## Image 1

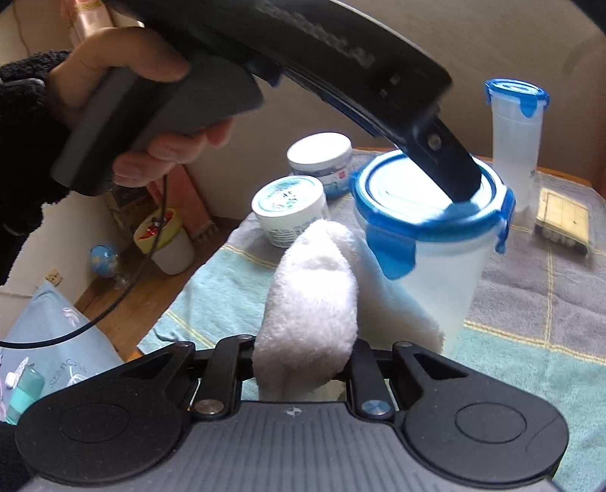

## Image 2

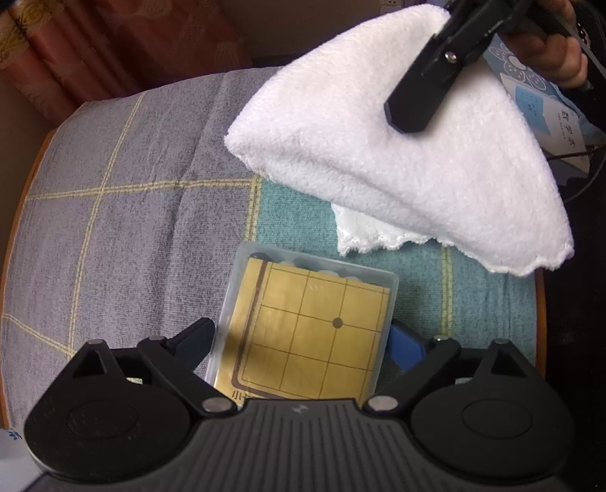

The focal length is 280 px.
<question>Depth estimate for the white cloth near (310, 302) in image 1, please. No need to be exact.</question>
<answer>9 cm</answer>
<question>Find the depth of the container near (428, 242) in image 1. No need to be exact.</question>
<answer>10 cm</answer>
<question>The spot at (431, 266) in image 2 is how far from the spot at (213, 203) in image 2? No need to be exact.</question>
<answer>15 cm</answer>
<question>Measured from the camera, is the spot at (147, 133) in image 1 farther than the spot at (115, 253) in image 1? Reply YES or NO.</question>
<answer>NO</answer>
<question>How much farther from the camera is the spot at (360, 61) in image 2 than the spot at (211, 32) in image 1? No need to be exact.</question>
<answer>3 cm</answer>
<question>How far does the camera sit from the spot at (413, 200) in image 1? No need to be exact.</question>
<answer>11 cm</answer>
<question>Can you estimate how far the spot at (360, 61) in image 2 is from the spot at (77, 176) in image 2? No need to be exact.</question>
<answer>29 cm</answer>
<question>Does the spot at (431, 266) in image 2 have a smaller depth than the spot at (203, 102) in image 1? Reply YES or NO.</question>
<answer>NO</answer>
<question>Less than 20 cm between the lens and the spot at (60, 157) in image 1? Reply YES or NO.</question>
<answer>YES</answer>
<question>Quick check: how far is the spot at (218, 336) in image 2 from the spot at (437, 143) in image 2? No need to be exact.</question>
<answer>14 cm</answer>
